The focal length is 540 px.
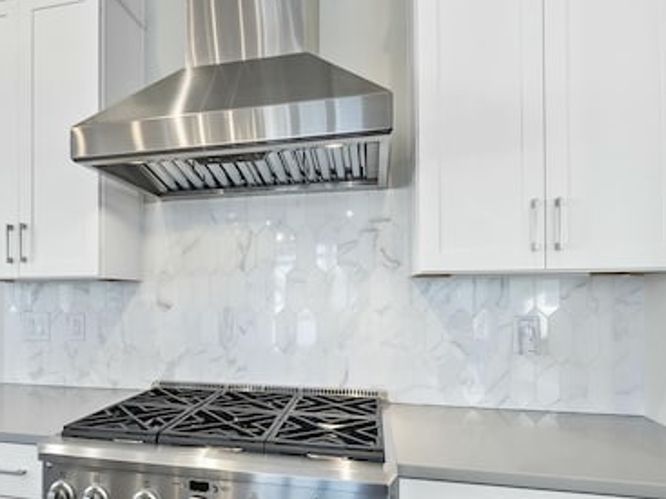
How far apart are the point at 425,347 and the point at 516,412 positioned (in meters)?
0.36

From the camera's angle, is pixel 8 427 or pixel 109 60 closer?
pixel 8 427

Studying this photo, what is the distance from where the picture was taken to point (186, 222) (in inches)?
85.3

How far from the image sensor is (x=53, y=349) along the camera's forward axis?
2.20 m

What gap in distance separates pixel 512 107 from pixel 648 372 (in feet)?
3.20

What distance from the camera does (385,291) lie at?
2.05 metres

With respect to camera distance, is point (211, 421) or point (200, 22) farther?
point (200, 22)

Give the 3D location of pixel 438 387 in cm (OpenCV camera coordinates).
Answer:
(37, 50, 200)

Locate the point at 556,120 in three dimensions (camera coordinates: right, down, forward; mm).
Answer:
(604, -351, 1654)

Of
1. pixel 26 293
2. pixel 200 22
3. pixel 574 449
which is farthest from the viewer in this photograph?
pixel 26 293

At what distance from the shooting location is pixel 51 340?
220 cm

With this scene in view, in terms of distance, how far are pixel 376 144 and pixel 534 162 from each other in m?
0.44

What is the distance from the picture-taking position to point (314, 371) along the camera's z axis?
6.73 feet

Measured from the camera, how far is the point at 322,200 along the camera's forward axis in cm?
210

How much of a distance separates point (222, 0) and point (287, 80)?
46 cm

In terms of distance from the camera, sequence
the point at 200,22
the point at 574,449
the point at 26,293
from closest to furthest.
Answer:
the point at 574,449, the point at 200,22, the point at 26,293

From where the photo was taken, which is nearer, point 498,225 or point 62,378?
point 498,225

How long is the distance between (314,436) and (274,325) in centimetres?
70

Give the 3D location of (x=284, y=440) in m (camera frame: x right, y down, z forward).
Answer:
(-0.13, 0.51, 1.40)

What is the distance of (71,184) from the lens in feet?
6.08

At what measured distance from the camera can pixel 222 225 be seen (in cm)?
214

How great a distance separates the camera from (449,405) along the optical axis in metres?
1.99

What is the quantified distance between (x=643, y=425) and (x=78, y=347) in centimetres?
208
